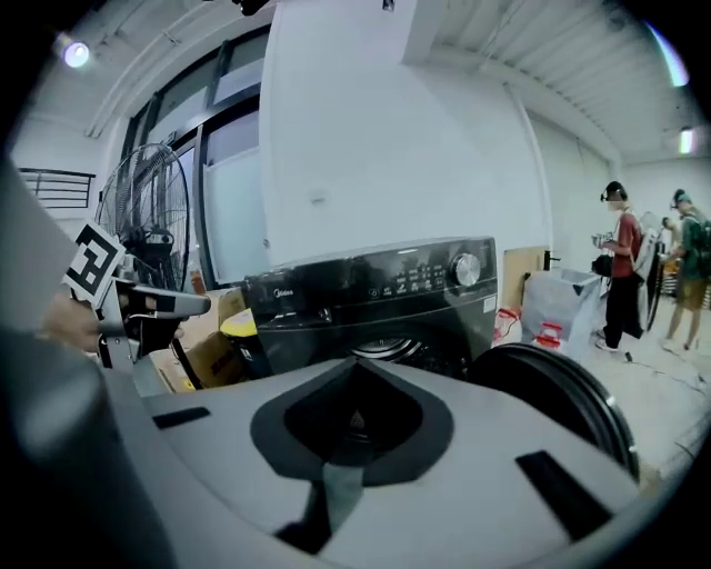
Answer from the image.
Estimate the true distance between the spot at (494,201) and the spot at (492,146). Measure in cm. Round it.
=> 48 cm
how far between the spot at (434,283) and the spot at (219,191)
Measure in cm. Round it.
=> 202 cm
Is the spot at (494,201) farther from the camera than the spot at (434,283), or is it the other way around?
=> the spot at (494,201)
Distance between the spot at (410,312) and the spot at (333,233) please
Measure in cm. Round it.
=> 84 cm
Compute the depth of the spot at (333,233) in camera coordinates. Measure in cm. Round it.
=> 105 cm
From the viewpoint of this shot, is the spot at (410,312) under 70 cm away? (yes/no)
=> yes
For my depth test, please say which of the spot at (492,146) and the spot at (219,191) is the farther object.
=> the spot at (219,191)
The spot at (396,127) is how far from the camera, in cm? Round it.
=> 90 cm
